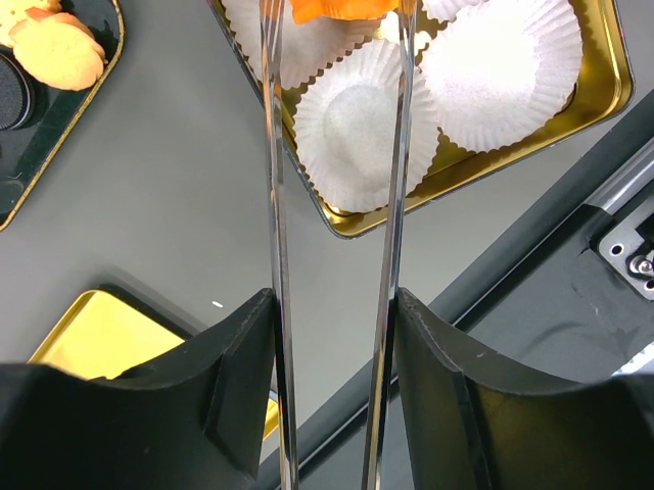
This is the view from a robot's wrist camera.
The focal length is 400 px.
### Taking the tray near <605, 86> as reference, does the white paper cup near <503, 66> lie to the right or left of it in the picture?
Left.

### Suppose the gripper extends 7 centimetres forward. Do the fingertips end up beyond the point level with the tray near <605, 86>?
No.

